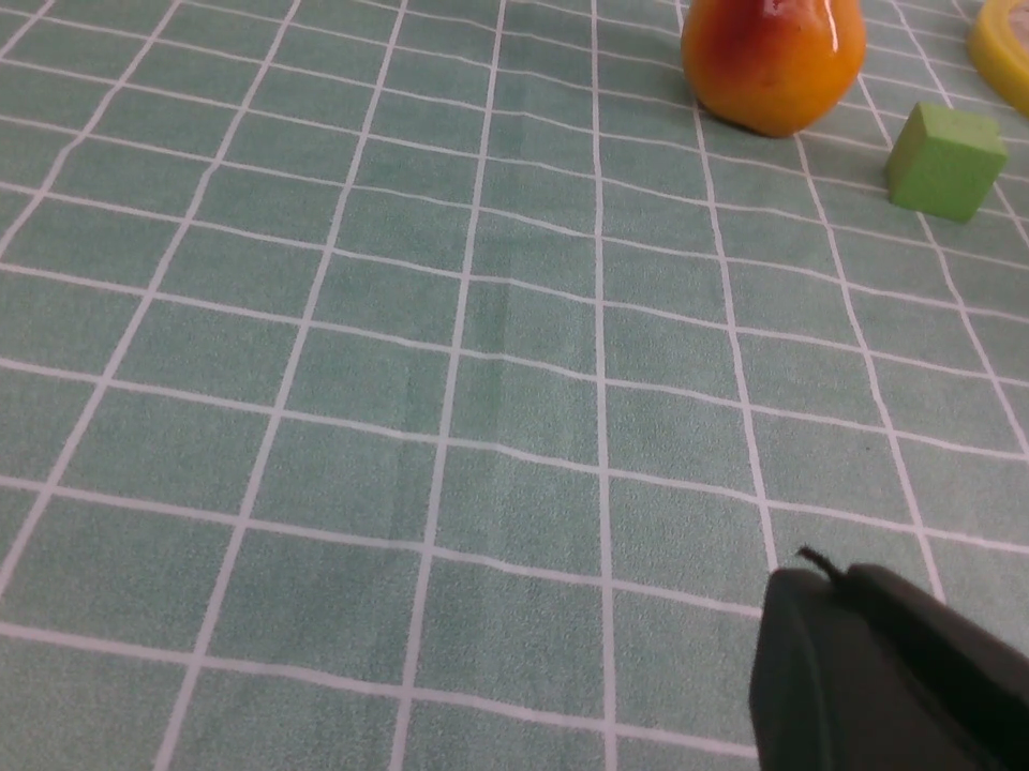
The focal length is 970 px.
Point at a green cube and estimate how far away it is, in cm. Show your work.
Pixel: (949, 153)
Edges: (933, 215), (960, 110)
Apparent size = sqrt((960 - 933)^2 + (215 - 110)^2) = 108 px
Real size: about 4.5 cm
Depth = focal length * real size / apparent size = 970 * 4.5 / 108 = 40.4 cm
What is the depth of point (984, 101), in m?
0.509
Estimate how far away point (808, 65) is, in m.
0.397
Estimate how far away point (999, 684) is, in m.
0.087
